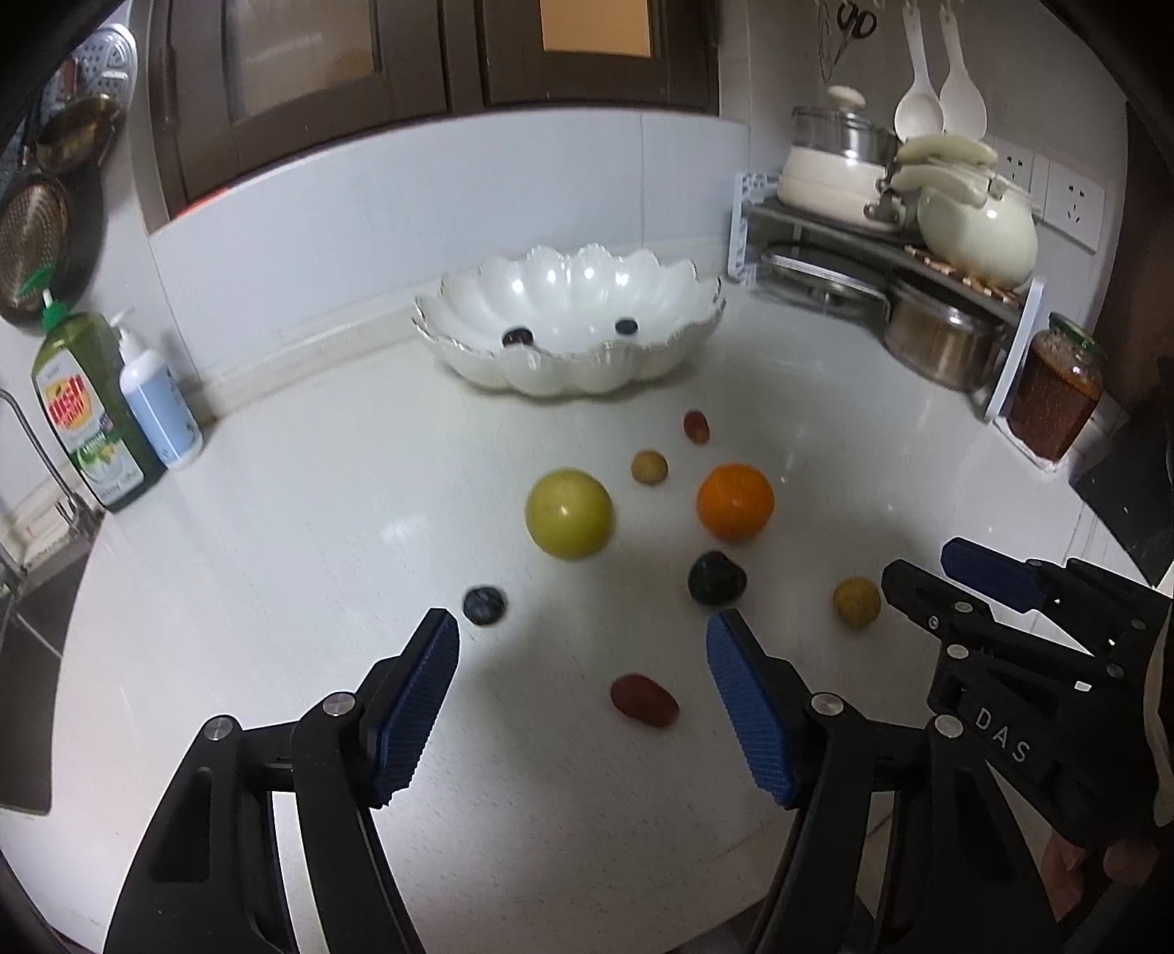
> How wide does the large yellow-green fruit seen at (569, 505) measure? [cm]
About 4.6 cm.
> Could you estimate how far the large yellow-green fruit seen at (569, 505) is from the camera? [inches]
Somewhere near 9.0 in.
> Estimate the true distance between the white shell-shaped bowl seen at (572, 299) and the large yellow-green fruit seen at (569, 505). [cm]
Approximately 34.5 cm.
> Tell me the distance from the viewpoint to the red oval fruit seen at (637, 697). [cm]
Close to 18.1 cm.
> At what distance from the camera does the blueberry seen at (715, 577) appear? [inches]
Around 8.4 in.
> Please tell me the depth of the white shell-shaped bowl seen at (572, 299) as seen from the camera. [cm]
I'd estimate 48.4 cm.
